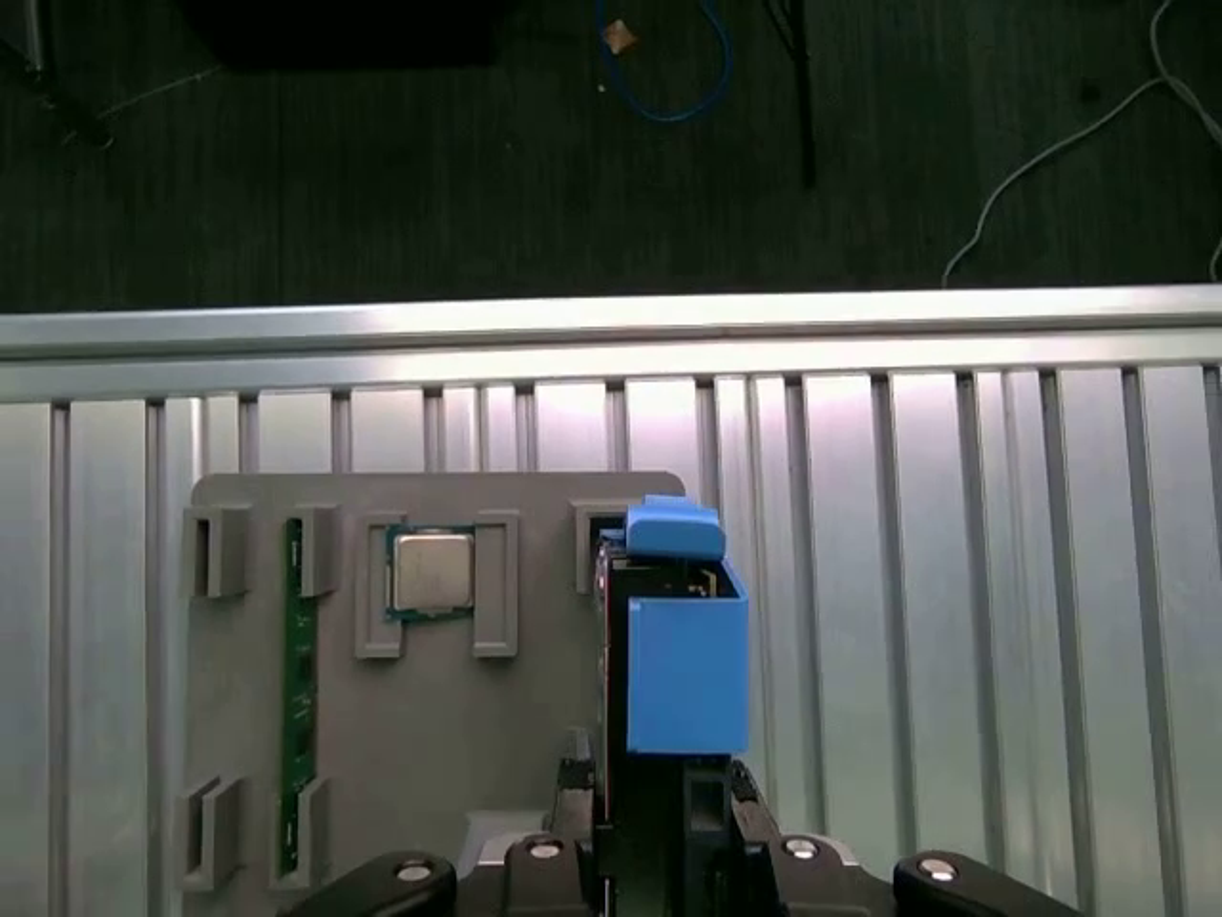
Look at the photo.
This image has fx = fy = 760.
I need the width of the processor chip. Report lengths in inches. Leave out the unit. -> 1.2
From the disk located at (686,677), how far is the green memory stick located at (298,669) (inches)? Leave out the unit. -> 8.6
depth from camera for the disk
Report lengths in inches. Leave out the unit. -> 5.0
